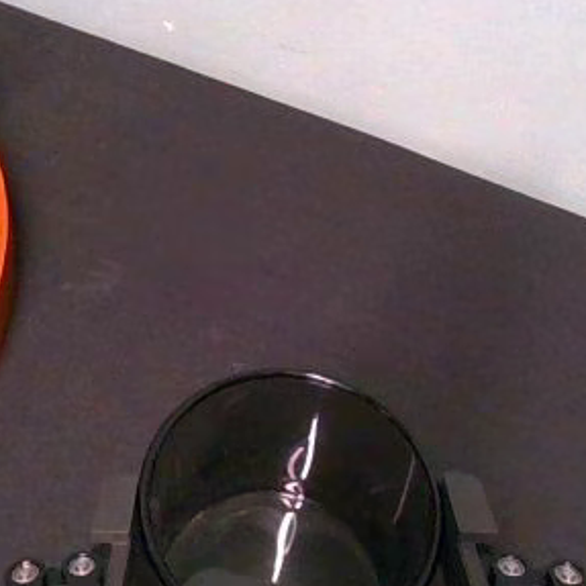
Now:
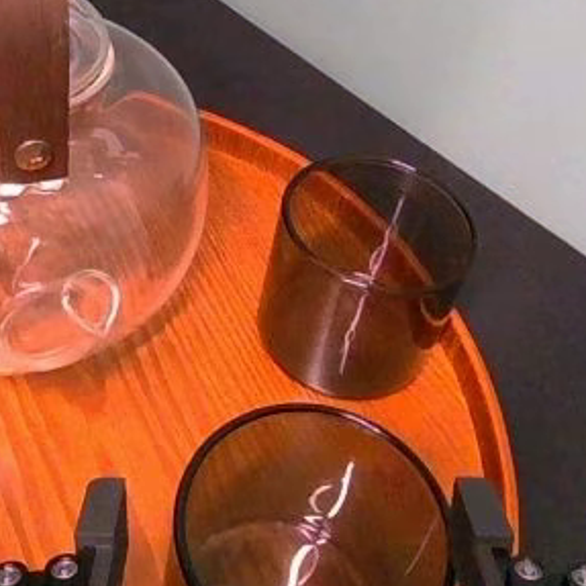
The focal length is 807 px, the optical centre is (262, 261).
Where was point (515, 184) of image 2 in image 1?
[59, 4]
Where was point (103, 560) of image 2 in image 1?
on the gripper
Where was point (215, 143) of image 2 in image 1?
out of view
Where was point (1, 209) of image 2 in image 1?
out of view
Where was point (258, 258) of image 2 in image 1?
out of view
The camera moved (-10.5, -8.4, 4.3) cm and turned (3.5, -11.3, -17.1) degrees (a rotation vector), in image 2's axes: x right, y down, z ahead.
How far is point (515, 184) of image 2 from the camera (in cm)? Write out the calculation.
Match in image 1: (59, 4)
Lens distortion: small
With the camera's turn undone = (59, 4) rotated by (-3.5, 11.3, 17.1) degrees = (295, 38)
Disparity in x = 295 - 515 = -220 px
Pixels from centre = 295 - 262 = 33 px
Depth = (focal length * move right - pixels from centre * move ahead) / disparity = (807 * (-10.5) - 33 * 4.3) / (-220) = (-8473.5 - 141.9) / (-220) = -8615.4 / (-220) = 39.2 cm
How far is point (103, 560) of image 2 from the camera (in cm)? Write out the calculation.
Match in image 1: it moves with the camera, so can't triangulate
Estimated depth ~ 15.8 cm
